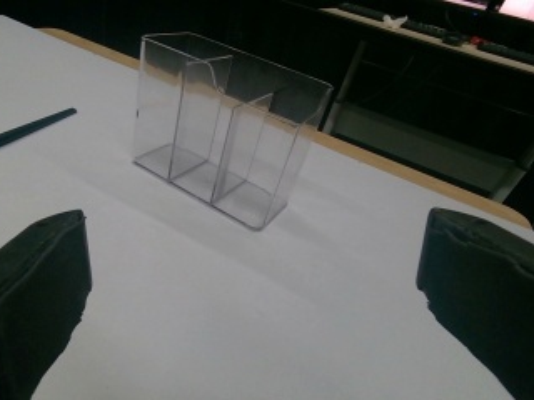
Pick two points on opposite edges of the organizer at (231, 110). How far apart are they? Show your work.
Physical size: about 11.5 cm
Edge pixels: (189, 192), (241, 52)
Size in the image = sqrt((241 - 189)^2 + (192 - 52)^2) = 149 px
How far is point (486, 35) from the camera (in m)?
1.335
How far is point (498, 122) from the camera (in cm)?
145.5
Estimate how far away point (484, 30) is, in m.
1.329
